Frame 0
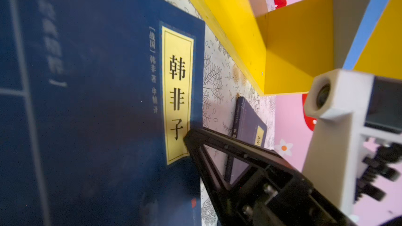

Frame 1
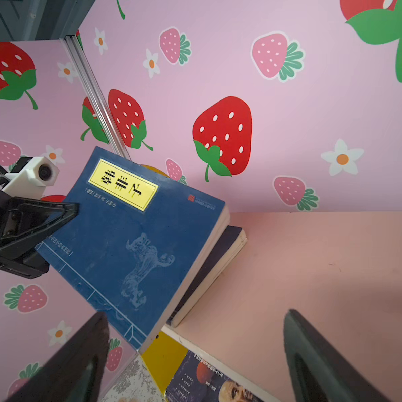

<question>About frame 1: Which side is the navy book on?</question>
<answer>Left</answer>
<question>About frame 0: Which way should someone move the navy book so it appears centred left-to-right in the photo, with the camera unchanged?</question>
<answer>Right</answer>
